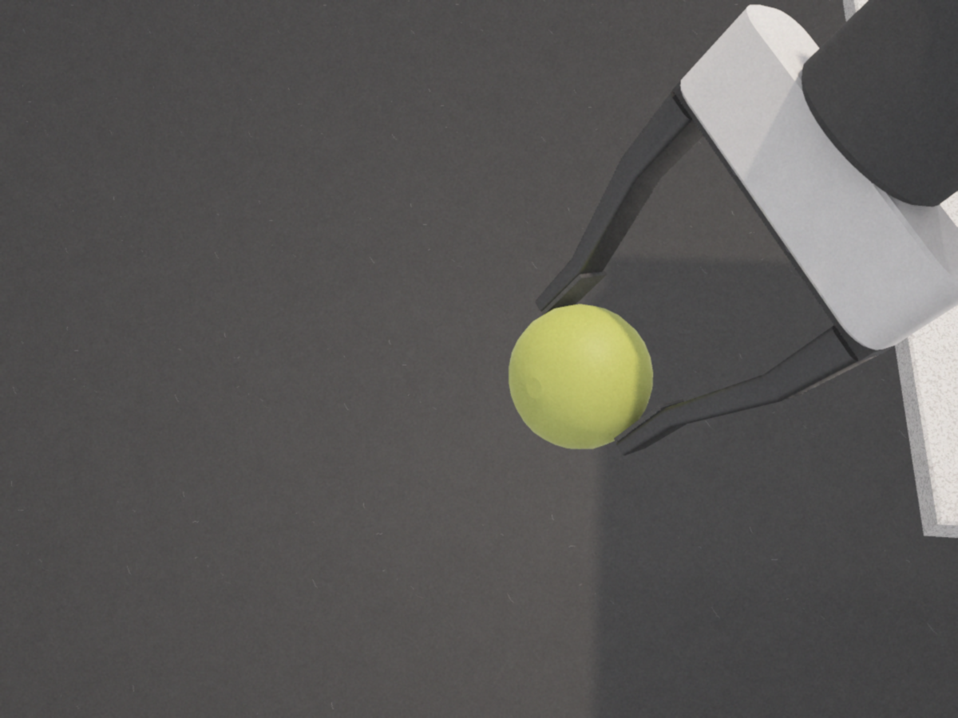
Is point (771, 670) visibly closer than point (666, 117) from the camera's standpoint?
No

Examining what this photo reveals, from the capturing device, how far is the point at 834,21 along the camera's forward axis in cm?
191.7

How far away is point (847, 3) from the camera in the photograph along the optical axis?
0.785m

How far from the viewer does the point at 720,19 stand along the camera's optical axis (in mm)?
1947

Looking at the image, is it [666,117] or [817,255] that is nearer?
[817,255]

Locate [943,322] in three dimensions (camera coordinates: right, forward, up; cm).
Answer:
(32.1, 60.8, 2.5)

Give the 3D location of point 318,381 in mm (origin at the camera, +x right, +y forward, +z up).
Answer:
(-291, 1591, -41)

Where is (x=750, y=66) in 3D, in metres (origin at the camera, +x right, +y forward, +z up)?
(0.092, 0.296, 0.099)

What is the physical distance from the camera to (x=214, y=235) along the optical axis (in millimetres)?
1768

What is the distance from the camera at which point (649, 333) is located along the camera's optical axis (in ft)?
5.200

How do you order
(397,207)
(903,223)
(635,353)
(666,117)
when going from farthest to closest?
(397,207) → (635,353) → (666,117) → (903,223)

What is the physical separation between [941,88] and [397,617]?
1.258m

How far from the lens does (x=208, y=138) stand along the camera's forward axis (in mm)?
1896

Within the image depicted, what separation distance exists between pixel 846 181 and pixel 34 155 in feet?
6.546

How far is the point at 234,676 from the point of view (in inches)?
53.36

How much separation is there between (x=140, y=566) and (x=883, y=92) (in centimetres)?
143.6

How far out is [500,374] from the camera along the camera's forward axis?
5.148 ft

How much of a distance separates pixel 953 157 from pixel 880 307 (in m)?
0.049

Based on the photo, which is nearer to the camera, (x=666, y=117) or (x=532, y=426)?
(x=666, y=117)

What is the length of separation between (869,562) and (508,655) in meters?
0.578

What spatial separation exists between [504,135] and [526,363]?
1535 mm

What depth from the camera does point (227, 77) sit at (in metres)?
1.980

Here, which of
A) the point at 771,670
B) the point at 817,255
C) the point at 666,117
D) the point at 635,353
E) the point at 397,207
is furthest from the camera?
the point at 397,207
